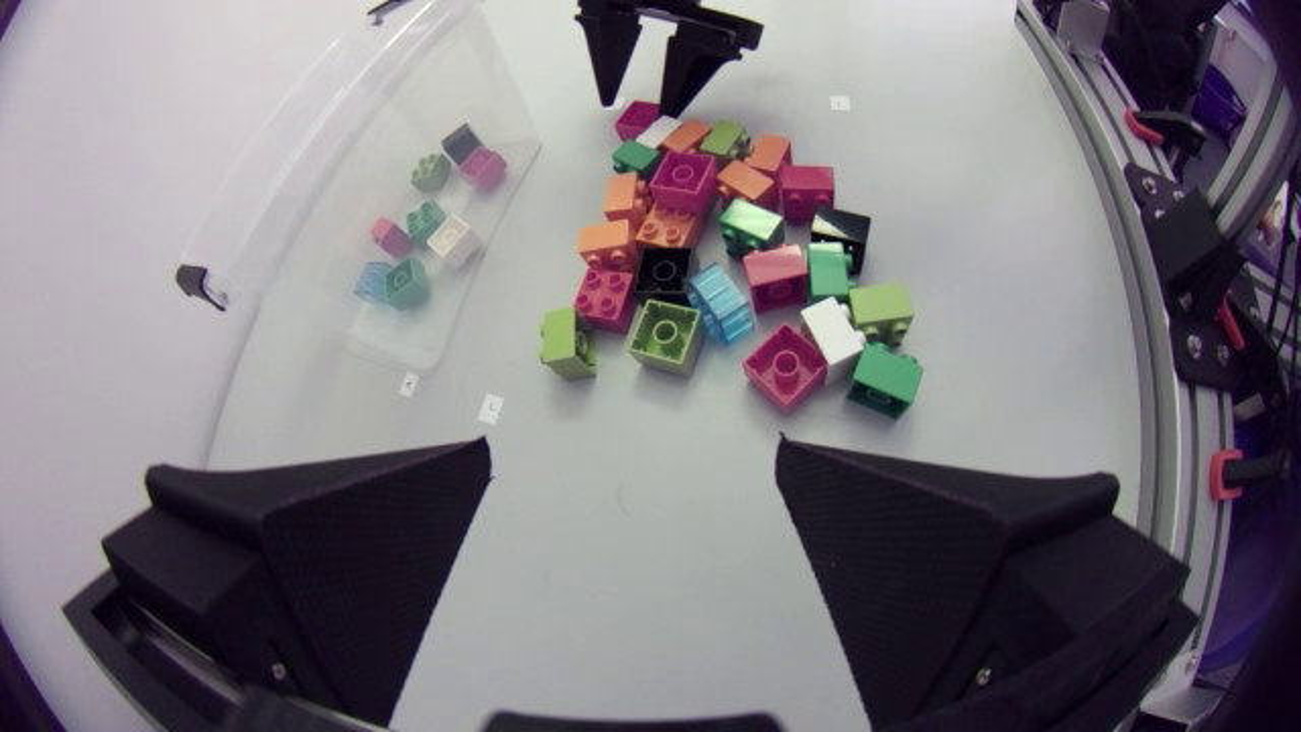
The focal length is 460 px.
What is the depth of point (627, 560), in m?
0.219
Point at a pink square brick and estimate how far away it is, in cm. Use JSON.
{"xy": [602, 301], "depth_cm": 26.4}
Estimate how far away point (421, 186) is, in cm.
26.6
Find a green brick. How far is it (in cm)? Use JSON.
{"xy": [665, 332], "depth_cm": 25.0}
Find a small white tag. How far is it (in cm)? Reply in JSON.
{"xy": [490, 409], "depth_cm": 28.5}
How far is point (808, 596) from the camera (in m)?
0.183
